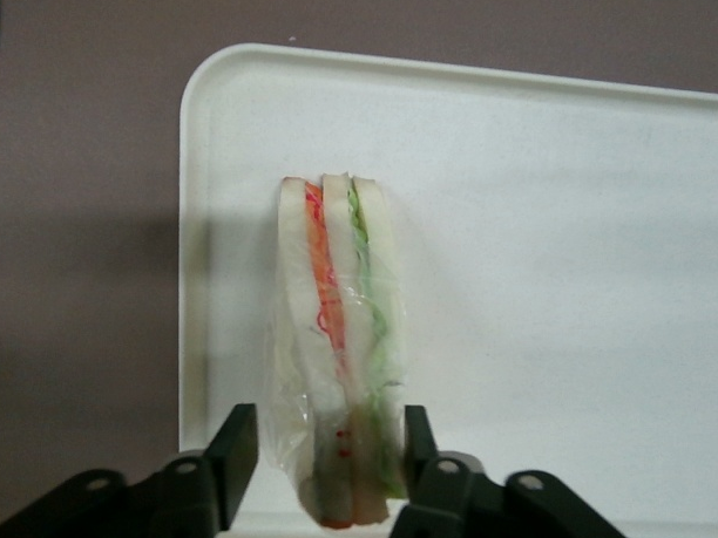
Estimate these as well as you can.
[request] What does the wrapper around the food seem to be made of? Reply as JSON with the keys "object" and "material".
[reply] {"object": "wrapper", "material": "clear plastic"}
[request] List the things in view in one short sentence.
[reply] There is a wrapped sandwich, a white tray, a brownish surface and two black gripper fingers.
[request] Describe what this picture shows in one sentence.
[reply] A wrapped white-bread sandwich with red and green fillings lies on a white tray, between two black gripper fingers.
[request] what is distance of the soft white-bread sandwich seen at (x=339, y=380) to the camera
Answer in a sentence.
[reply] The soft white-bread sandwich seen at (x=339, y=380) has a depth from the camera of 150 millimetres.
[request] At what distance from the camera does point (x=100, y=264) appear? Answer in a sentence.
[reply] Point (x=100, y=264) is at a depth of 232 millimetres.
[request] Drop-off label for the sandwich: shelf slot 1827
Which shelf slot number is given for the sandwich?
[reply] Shelf slot 1827
